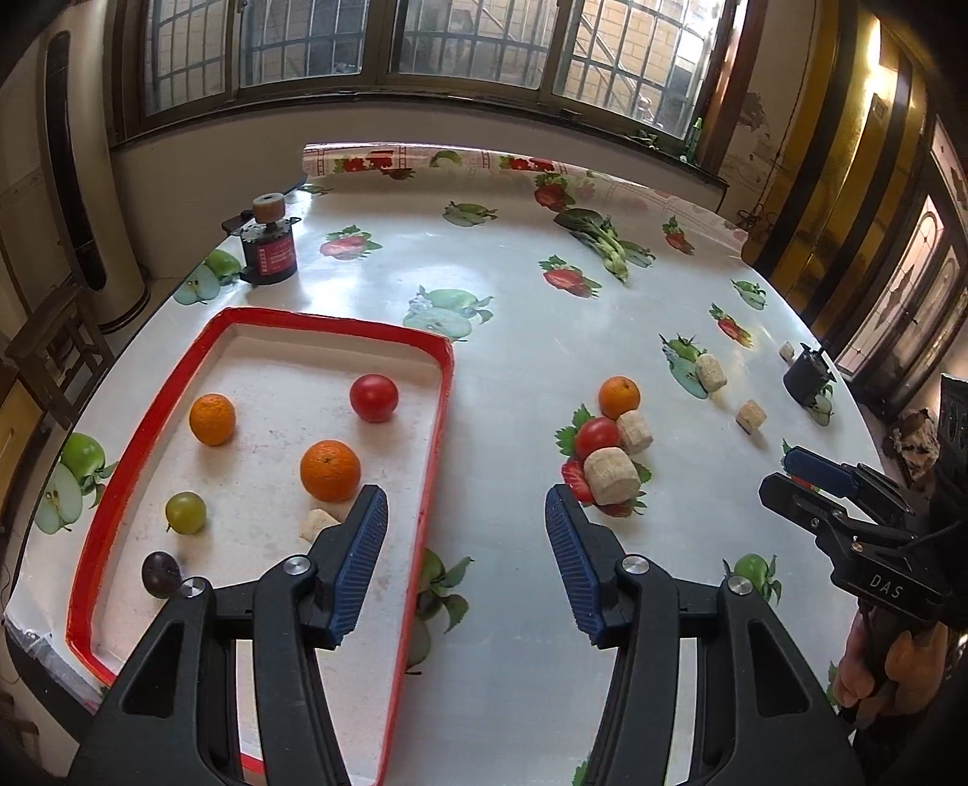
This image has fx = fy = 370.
To approach the tomato at (374, 396) from the side away from the green grape at (186, 511), do I come in from the right or left, in the camera view? Right.
If a strip of tape covers one side edge of the picture far enough to hide the tomato at (374, 396) but not the green grape at (186, 511), which edge is it on: left or right? Right.
